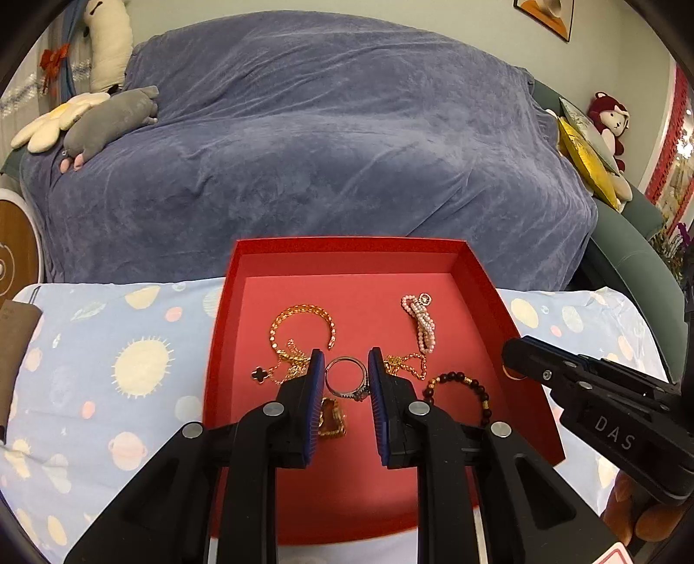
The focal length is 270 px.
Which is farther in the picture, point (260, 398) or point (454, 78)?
point (454, 78)

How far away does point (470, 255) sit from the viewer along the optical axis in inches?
10.30

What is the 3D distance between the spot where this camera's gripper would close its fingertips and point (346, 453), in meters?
0.090

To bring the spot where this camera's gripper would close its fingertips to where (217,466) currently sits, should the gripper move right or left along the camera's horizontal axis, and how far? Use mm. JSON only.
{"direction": "left", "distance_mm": 41}

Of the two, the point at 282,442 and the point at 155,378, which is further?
the point at 155,378

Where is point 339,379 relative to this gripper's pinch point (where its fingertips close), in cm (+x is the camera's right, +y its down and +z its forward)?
(-0.7, 3.4, 7.2)

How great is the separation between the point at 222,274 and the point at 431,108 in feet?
3.069

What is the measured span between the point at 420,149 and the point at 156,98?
1.066 m

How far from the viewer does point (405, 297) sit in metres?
0.267

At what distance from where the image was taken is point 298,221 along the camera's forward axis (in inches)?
25.05

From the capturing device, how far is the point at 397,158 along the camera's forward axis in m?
0.595

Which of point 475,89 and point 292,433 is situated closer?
point 292,433

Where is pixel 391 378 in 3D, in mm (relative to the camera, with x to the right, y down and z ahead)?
(16, 32, 96)

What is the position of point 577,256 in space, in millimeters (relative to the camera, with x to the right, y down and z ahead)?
(908, -141, 774)

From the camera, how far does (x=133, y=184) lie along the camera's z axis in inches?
19.72

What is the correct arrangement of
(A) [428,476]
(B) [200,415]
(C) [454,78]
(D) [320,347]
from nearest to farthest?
(A) [428,476], (B) [200,415], (D) [320,347], (C) [454,78]

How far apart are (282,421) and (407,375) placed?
0.162 m

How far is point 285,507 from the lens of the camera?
135mm

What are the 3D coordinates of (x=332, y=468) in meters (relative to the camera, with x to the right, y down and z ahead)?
(-0.011, 0.125, 0.160)

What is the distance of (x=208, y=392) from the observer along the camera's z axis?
0.471 feet

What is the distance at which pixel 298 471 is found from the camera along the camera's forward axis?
0.155 m

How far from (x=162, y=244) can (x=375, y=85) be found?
88.0 cm

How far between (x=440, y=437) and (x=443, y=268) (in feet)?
0.838

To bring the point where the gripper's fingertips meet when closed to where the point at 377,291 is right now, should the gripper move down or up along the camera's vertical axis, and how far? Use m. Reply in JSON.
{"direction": "up", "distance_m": 0.035}

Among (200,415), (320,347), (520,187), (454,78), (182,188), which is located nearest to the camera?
(200,415)

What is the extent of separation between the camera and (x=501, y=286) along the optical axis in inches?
30.48

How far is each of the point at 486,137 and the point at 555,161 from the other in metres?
0.376
